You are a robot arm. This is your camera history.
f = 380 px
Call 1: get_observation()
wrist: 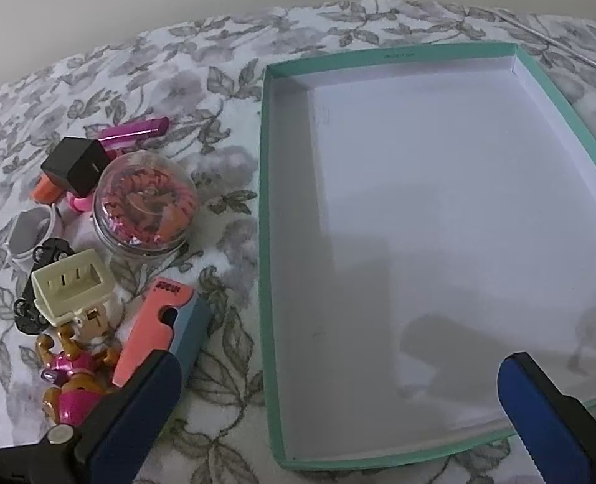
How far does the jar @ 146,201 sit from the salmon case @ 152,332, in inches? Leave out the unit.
3.1
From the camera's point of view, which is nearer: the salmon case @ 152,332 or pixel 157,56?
salmon case @ 152,332
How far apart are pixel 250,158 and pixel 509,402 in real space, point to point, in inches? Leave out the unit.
9.5
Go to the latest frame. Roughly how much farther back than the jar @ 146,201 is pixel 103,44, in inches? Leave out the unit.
11.6
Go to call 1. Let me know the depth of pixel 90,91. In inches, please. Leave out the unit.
16.2
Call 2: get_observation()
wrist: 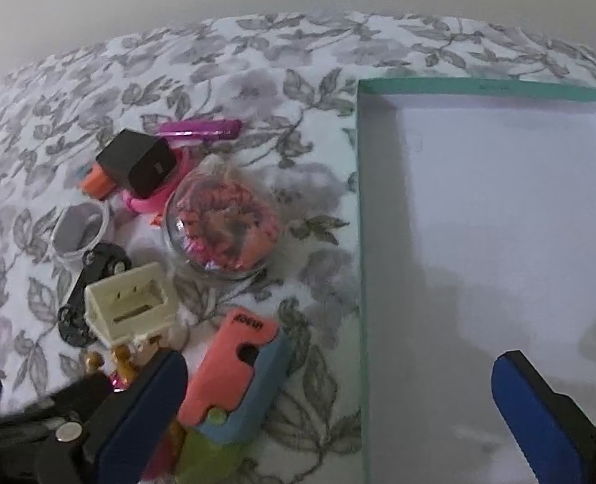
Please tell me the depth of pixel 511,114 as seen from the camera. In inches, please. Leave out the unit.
10.7
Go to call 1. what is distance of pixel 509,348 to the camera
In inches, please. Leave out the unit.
6.8
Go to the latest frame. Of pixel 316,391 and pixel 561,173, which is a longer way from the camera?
pixel 561,173
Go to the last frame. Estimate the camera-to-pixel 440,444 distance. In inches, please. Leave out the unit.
6.3
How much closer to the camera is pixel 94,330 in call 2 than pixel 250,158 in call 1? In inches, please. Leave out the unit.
3.3
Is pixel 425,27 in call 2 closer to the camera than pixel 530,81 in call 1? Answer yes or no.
no
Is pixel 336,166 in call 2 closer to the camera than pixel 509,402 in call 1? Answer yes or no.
no
